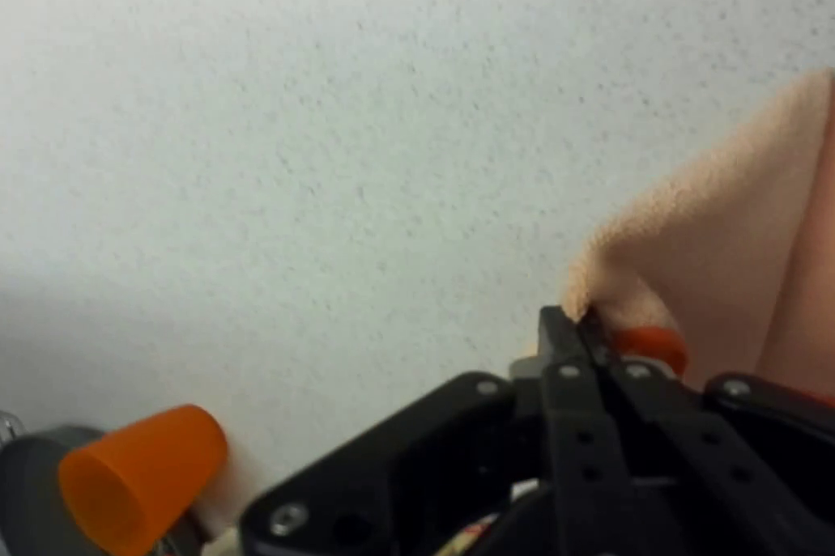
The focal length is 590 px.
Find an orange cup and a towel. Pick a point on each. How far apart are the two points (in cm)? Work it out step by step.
Orange cup: pixel (137, 475), depth ≈ 35.5 cm
Towel: pixel (788, 254), depth ≈ 22.6 cm
Offset in the image plane ≈ 34.1 cm
Depth offset = 35.5 - 22.6 = 12.9 cm
Total distance = √(offset in the image plane² + depth offset²) = √(34.1² + 12.9²) = 36.5 cm
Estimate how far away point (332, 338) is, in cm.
35.5
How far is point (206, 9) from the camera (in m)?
0.316
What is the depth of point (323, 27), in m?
0.292
